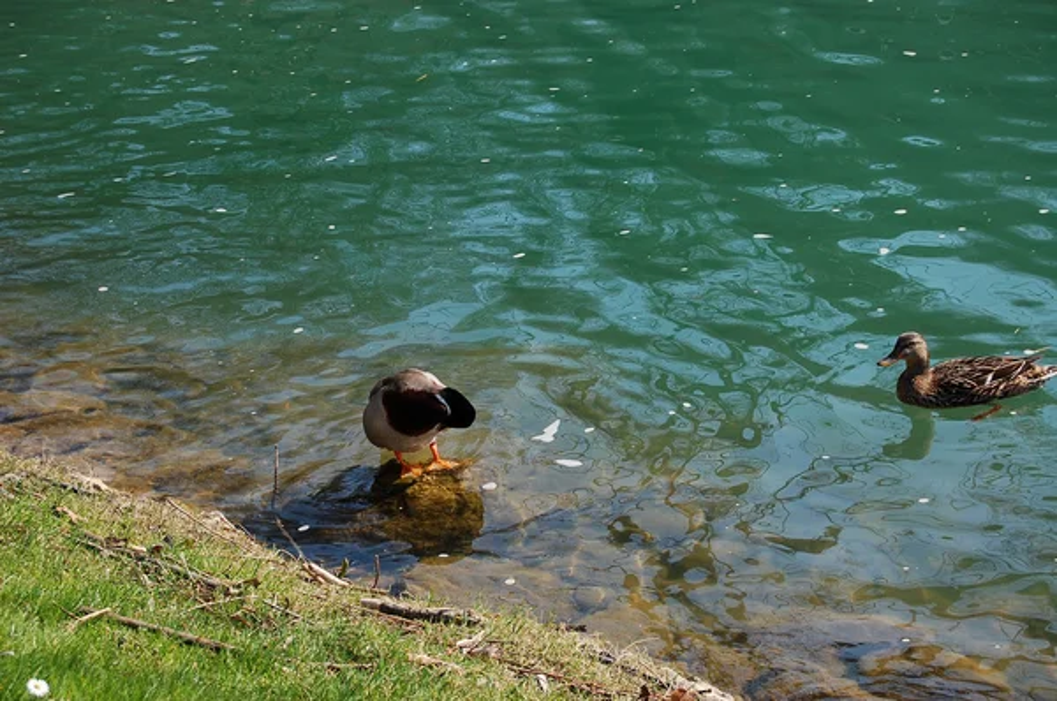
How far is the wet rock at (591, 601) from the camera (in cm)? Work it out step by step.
Opposite edges: (572, 600), (607, 600)
True span ≈ 21.5 cm
Apparent span = 607 − 572 = 35 px
Focal length ≈ 1300 px
Distance = focal length × true span / apparent span = 1300 × 21.5 / 35 = 798.6 cm
